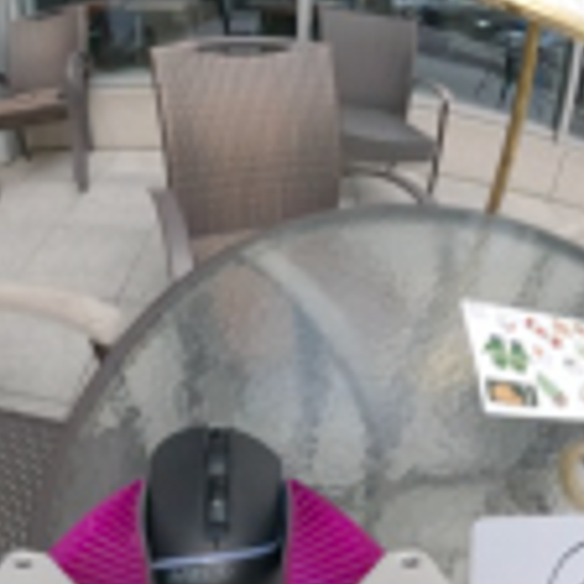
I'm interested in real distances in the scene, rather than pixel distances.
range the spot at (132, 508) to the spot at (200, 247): 104.8 cm
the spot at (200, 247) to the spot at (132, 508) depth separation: 101.7 cm
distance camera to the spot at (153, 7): 241.5 cm
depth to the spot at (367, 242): 57.6 cm
